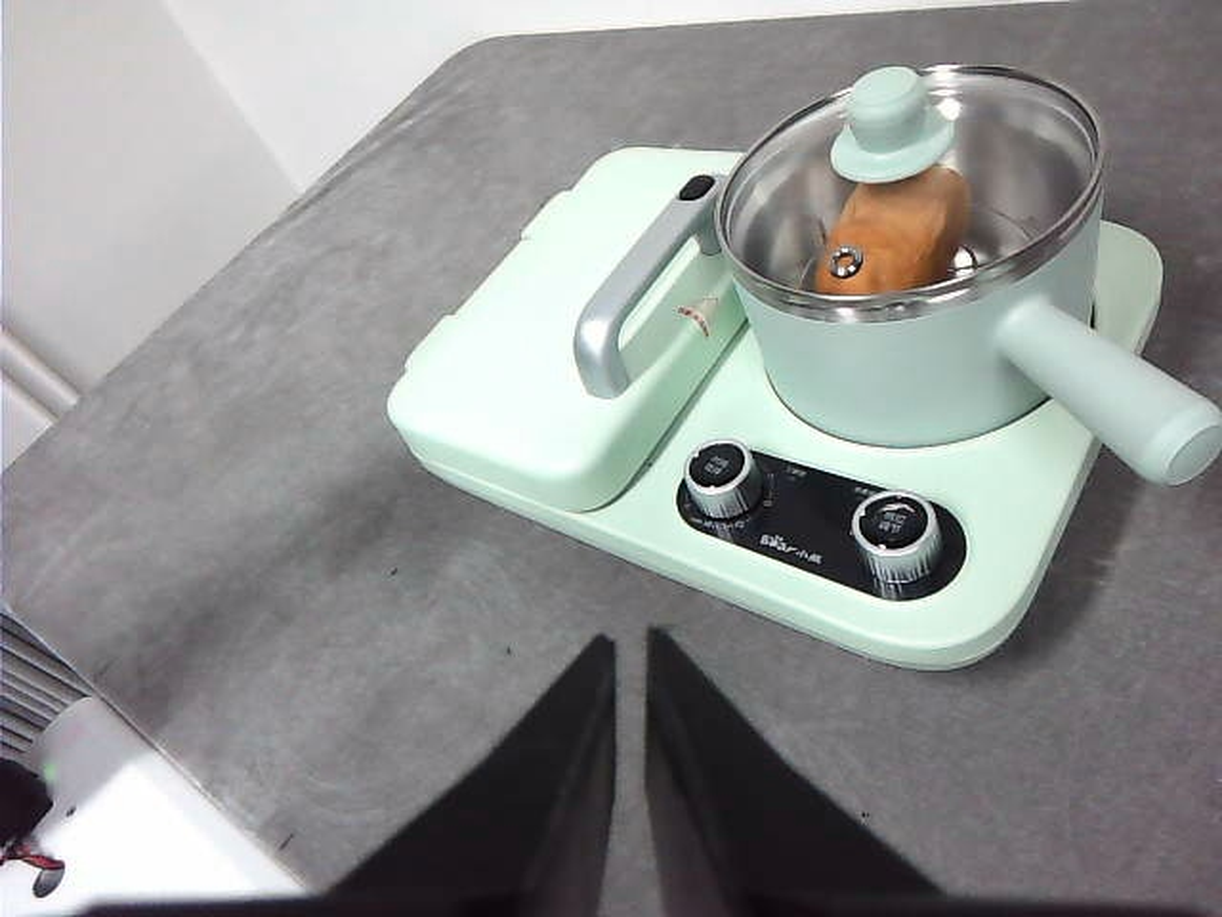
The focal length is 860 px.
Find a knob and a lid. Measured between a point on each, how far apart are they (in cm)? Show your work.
Knob: pixel (722, 478), depth ≈ 39.0 cm
Lid: pixel (1024, 144), depth ≈ 37.3 cm
Gap across the image ≈ 19.3 cm
Depth gap = 39.0 - 37.3 = 1.7 cm
Straight-line distance = √(gap across the image² + depth gap²) = √(19.3² + 1.7²) = 19.4 cm
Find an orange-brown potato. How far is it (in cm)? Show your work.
Pixel: (905, 228)
Edge pixels: (825, 246), (967, 218)
Apparent span = √((967 - 825)² + (246 - 218)²) = 145 px
Actual span ≈ 6.2 cm
Distance = focal length × actual span / apparent span = 860 × 6.2 / 145 = 36.8 cm
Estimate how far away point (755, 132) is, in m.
0.701
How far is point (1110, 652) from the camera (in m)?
0.358
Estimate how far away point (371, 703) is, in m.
0.475
